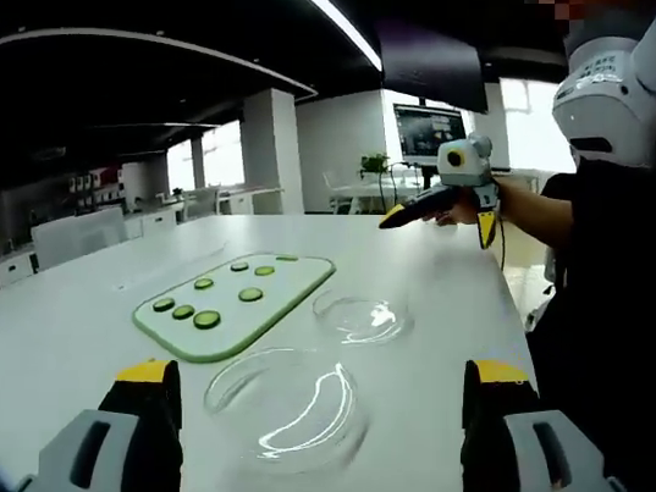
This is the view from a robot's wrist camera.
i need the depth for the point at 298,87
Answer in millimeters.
~4244 mm.

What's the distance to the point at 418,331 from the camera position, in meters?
~0.23 m.

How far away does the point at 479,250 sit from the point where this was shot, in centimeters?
~43 cm.

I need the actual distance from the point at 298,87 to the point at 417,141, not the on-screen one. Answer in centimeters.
~434 cm.

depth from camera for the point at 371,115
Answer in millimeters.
~4381 mm.

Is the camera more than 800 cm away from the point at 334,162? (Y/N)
N.

